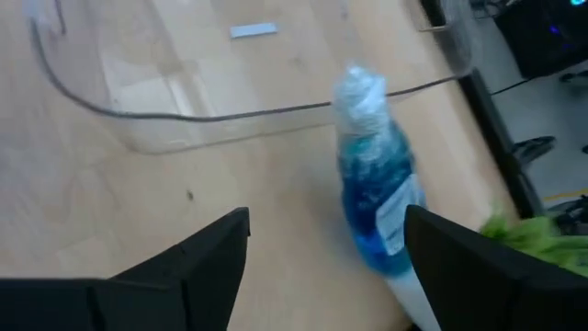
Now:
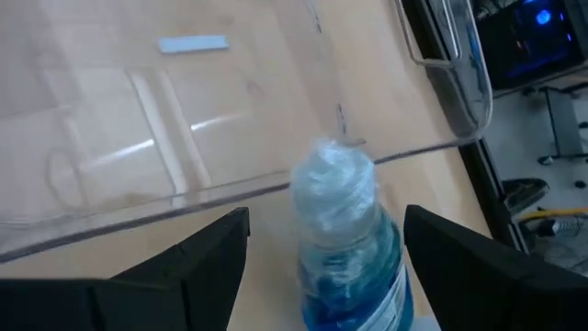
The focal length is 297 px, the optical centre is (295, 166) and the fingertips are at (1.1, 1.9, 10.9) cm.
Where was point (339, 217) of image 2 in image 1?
[362, 110]
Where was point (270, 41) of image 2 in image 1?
[308, 26]
